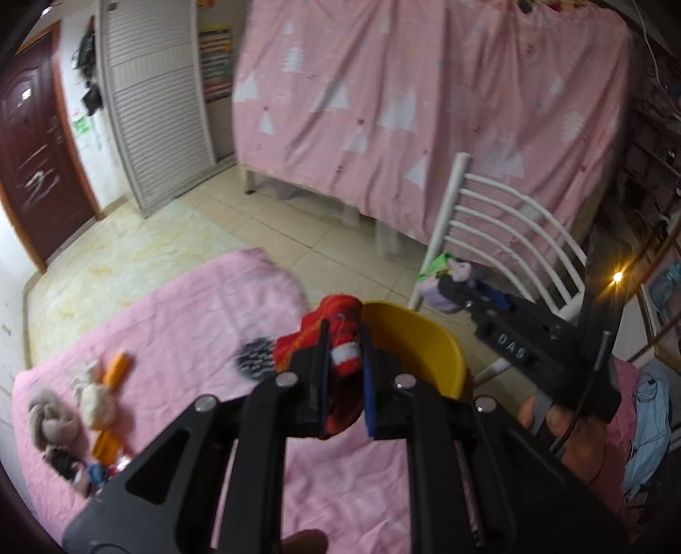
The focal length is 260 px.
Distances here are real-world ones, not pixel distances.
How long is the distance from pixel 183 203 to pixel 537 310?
7.143 ft

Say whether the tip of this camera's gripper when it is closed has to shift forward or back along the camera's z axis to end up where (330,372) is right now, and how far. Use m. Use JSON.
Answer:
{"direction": "back", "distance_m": 0.040}

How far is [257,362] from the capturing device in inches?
9.67

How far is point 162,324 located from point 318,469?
24.0cm

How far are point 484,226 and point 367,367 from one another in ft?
3.63

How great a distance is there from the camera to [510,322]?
0.14m

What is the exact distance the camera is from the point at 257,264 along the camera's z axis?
32.3 cm

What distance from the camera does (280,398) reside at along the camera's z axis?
0.225 feet

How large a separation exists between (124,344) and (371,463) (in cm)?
31.0

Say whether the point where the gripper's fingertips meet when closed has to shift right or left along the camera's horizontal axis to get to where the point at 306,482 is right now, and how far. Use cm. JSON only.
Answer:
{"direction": "left", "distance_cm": 3.1}

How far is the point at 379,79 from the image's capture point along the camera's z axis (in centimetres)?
94.9

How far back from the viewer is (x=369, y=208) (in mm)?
1268

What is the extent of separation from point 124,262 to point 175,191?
0.74 meters

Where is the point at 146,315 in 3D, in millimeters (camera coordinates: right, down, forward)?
(-252, 59, 262)

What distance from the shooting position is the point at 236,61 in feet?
5.16

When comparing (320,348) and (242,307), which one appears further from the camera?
(242,307)

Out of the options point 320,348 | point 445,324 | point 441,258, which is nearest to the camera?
point 320,348

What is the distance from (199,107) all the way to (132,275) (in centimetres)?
135.2

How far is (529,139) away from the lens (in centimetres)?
80.2

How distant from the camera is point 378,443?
19.5 centimetres

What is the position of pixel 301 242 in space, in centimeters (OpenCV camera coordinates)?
(-24.3, -15.3, 148.3)

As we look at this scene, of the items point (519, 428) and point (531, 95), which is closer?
point (519, 428)

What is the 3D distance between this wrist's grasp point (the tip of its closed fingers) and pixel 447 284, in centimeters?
11.6

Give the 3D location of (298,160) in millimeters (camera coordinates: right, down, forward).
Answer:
(-254, -606, 1365)

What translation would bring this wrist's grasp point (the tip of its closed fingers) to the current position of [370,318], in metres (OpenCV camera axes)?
(0.047, 0.052, 0.326)

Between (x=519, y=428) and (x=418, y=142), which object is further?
(x=418, y=142)

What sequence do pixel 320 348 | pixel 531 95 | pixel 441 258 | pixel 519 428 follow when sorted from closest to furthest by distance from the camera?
pixel 519 428 < pixel 320 348 < pixel 441 258 < pixel 531 95
